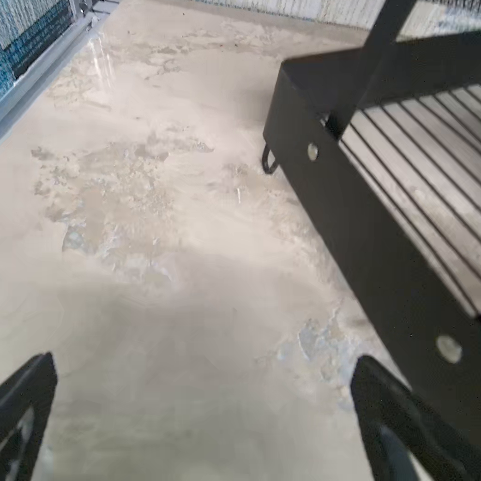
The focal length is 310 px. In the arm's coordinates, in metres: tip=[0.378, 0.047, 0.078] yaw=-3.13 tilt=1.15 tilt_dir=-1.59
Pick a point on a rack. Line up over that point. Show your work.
Rack: at (376, 235)
Where the gripper would land: (197, 403)
Offset right in the image ≈ 0.072 m
Offset up in the image ≈ 0.049 m
Image right, in the arm's axes = (cos(yaw), sin(yaw)) = (cos(-3.13), sin(-3.13)) = (-1.000, -0.012)
Image up, in the arm's axes = (-sin(yaw), cos(yaw)) = (0.012, -1.000)
Move = offset right × image right + offset up × image up = 0.072 × (-1.000, -0.012) + 0.049 × (0.012, -1.000) = (-0.071, -0.050) m
New position = tip + move = (0.378, 0.047) + (-0.071, -0.050) = (0.307, -0.003) m
Distance to move = √((-0.071)² + (-0.050)²) = 0.087 m
Already lined up (within 0.02 m)? 0.087 ≥ 0.02, so no
